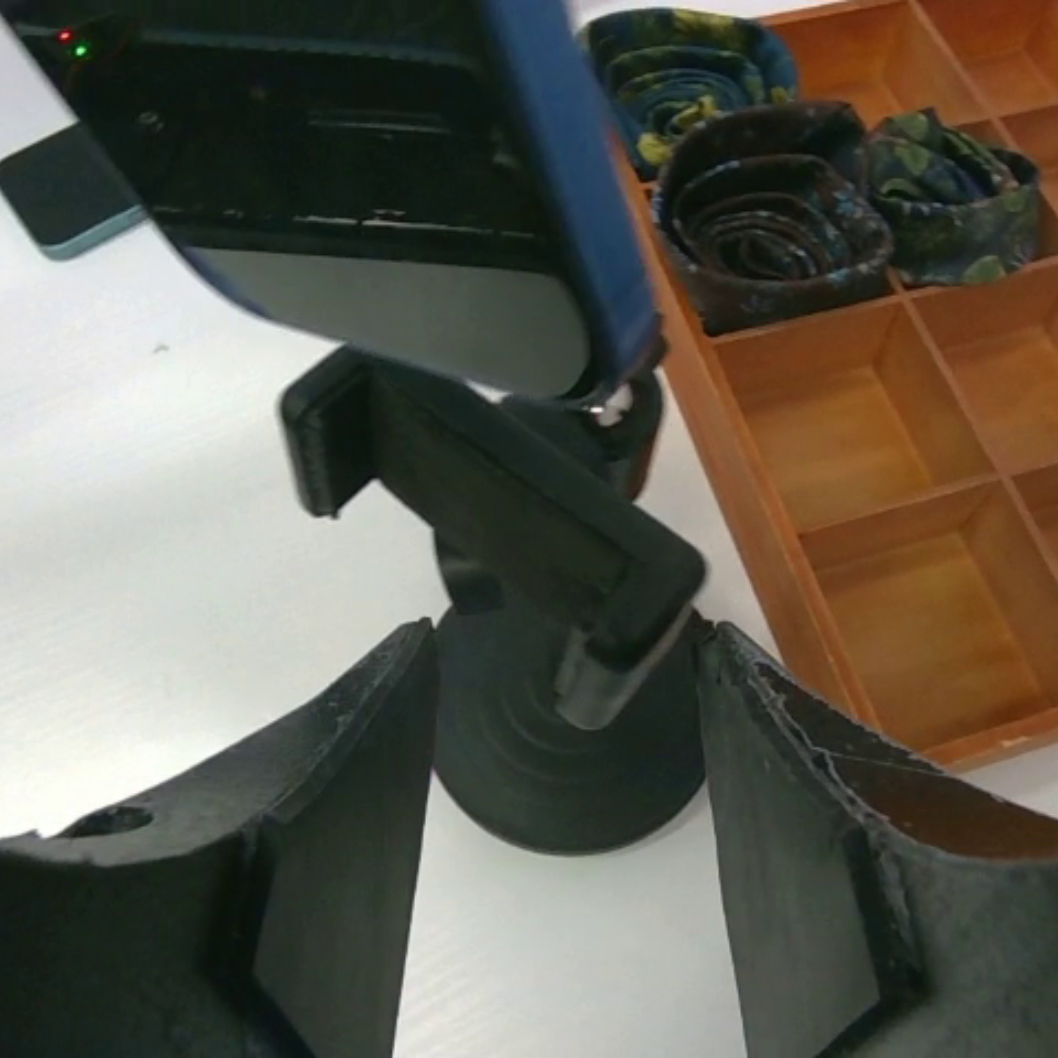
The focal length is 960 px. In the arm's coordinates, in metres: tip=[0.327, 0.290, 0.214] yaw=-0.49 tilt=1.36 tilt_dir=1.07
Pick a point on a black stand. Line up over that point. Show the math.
Black stand: pixel (571, 759)
Where the gripper would land: (567, 639)
Offset right in the image ≈ 0.006 m
Offset up in the image ≈ 0.026 m (measured parallel to the ground, though from here the point appears below the landing spot)
Image right, in the arm's axes = (cos(yaw), sin(yaw)) = (cos(-0.49), sin(-0.49)) = (0.882, -0.471)
Image up, in the arm's axes = (-sin(yaw), cos(yaw)) = (0.471, 0.882)
Move = offset right × image right + offset up × image up = 0.006 × (0.882, -0.471) + 0.026 × (0.471, 0.882) = (0.018, 0.020) m
Target = tip + move = (0.327, 0.290) + (0.018, 0.020) = (0.345, 0.310) m
Length of the move = √(0.018² + 0.020²) = 0.027 m
Lined up before the move (within 0.02 m)? 0.027 ≥ 0.02, so no
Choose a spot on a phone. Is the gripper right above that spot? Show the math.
Phone: pixel (58, 181)
Where the gripper would land: (567, 639)
Offset right in the image ≈ -0.238 m
Offset up in the image ≈ 0.302 m
Image right, in the arm's axes = (cos(yaw), sin(yaw)) = (cos(-0.49), sin(-0.49)) = (0.882, -0.471)
Image up, in the arm's axes = (-sin(yaw), cos(yaw)) = (0.471, 0.882)
Move = offset right × image right + offset up × image up = -0.238 × (0.882, -0.471) + 0.302 × (0.471, 0.882) = (-0.068, 0.378) m
Target = tip + move = (0.327, 0.290) + (-0.068, 0.378) = (0.259, 0.668) m
Length of the move = √((-0.068)² + 0.378²) = 0.384 m
Lined up (within 0.02 m)? 0.384 ≥ 0.02, so no
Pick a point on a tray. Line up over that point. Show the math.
Tray: pixel (1026, 567)
Where the gripper would land: (567, 639)
Offset right in the image ≈ 0.169 m
Offset up in the image ≈ 0.090 m
Image right, in the arm's axes = (cos(yaw), sin(yaw)) = (cos(-0.49), sin(-0.49)) = (0.882, -0.471)
Image up, in the arm's axes = (-sin(yaw), cos(yaw)) = (0.471, 0.882)
Move = offset right × image right + offset up × image up = 0.169 × (0.882, -0.471) + 0.090 × (0.471, 0.882) = (0.191, 0.000) m
Target = tip + move = (0.327, 0.290) + (0.191, 0.000) = (0.518, 0.290) m
Length of the move = √(0.191² + 0.000²) = 0.191 m
Lined up before the move (within 0.02 m)? 0.191 ≥ 0.02, so no
